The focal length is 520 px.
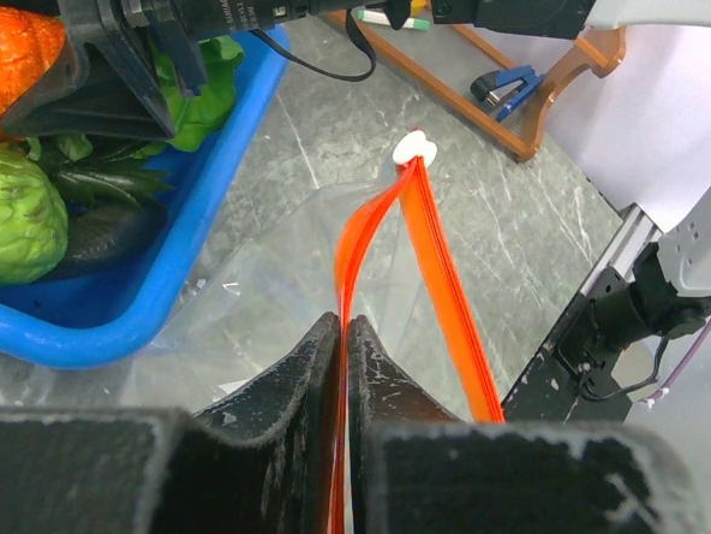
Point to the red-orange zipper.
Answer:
[440, 273]

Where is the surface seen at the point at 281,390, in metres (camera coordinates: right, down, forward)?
(-0.013, 0.021, 0.090)

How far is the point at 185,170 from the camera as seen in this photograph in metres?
0.396

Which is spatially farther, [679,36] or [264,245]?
[679,36]

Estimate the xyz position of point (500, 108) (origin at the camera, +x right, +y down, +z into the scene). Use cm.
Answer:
(19.3, -21.0, 68.5)

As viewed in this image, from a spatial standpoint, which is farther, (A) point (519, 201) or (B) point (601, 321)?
(A) point (519, 201)

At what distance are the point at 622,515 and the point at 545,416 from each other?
1.757 ft

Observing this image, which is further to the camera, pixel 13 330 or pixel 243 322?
pixel 243 322

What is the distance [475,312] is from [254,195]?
0.252m

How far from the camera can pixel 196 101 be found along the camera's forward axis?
14.52 inches

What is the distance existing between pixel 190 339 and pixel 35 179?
0.163 metres

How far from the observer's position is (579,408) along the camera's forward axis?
1.772 feet

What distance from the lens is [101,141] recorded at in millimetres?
356

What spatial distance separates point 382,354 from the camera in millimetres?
110

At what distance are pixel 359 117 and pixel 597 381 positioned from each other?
398 millimetres

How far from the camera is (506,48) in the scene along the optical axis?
76.7 cm

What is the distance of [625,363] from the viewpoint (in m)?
0.610

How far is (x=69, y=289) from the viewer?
36.1 centimetres
